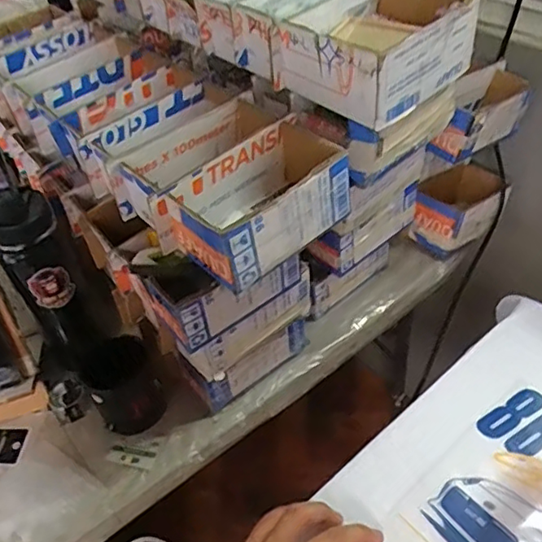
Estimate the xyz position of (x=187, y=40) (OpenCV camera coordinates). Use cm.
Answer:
(-10.7, -29.5, 72.5)

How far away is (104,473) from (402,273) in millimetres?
491

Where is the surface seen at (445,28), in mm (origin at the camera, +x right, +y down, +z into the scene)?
(164, -227, 532)

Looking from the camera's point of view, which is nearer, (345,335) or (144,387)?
(144,387)

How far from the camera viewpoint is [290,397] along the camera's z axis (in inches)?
29.30

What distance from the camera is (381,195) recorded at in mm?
692

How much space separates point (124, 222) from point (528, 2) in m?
0.60

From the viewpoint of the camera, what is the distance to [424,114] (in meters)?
0.61

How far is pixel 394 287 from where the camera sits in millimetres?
825

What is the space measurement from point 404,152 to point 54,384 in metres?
0.53

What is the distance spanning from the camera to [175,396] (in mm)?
700

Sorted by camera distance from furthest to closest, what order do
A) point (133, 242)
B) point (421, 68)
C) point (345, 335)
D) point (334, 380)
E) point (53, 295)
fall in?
point (334, 380) → point (345, 335) → point (53, 295) → point (133, 242) → point (421, 68)

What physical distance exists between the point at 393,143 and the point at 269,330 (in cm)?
25.1

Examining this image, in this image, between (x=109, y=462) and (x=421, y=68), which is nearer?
(x=421, y=68)

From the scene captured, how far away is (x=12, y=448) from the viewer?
705 millimetres

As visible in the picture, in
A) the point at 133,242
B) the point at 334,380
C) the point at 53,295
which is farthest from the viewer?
the point at 334,380

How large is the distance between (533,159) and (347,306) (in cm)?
35.5

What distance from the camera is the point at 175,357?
0.68 metres

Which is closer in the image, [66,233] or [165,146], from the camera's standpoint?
[165,146]

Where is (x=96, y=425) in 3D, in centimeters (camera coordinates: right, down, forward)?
(-21.9, 19.4, 71.1)

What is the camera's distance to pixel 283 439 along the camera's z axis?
1.41m

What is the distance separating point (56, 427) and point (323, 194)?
0.46 metres

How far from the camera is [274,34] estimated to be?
0.56 meters
